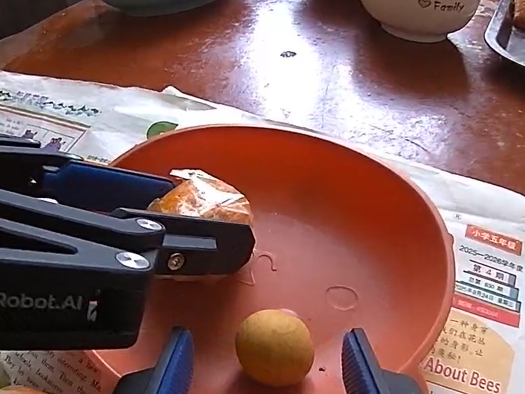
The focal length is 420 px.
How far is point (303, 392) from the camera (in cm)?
13.2
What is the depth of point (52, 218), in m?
0.09
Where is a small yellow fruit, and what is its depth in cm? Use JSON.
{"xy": [273, 342], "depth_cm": 13.1}
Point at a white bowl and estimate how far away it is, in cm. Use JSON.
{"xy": [409, 12], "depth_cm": 27.9}
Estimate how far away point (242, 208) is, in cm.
15.9
